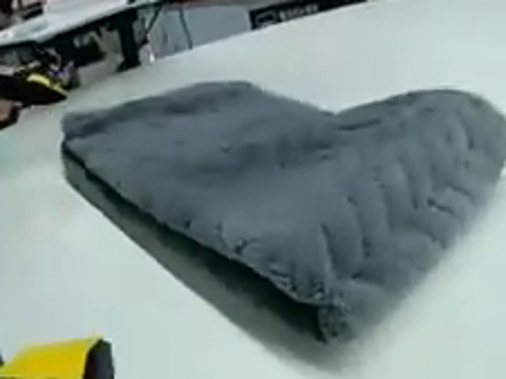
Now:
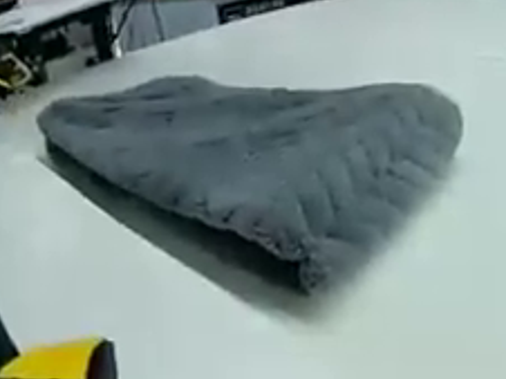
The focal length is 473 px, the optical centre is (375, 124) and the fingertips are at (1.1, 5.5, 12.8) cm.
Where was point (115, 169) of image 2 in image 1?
[130, 184]
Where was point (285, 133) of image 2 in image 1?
[321, 145]
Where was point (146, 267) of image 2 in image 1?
[157, 293]
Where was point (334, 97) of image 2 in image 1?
[377, 106]
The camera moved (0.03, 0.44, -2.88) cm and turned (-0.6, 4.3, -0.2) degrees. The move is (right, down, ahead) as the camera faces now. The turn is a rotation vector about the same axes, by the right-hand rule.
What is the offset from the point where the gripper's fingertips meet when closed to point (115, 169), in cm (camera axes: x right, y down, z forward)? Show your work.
Match in image 1: (130, 184)
Lens distortion: too large to triangulate
Depth by eye ≈ 30.1 cm
Right of the camera ≈ -18.6 cm
Down from the camera ≈ 3.2 cm
Offset = (right, down, depth) - fingertips = (-18.6, 3.2, 30.1) - (1.1, 5.5, 12.8) = (-19.7, -2.3, 17.3) cm
If I closed now, would that point be between the fingertips? no
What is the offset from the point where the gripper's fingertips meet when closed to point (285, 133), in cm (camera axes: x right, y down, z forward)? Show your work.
Match in image 1: (321, 145)
Lens distortion: too large to triangulate
Depth by eye ≈ 30.7 cm
Right of the camera = (x - centre x) × depth / focal length = (285 - 375) × 30.7 / 473 = -5.8 cm
Down from the camera = (y - centre y) × depth / focal length = (133 - 124) × 30.7 / 473 = 0.6 cm
Offset = (right, down, depth) - fingertips = (-5.8, 0.6, 30.7) - (1.1, 5.5, 12.8) = (-6.9, -4.9, 17.9) cm
If I closed now, would that point be between the fingertips? no
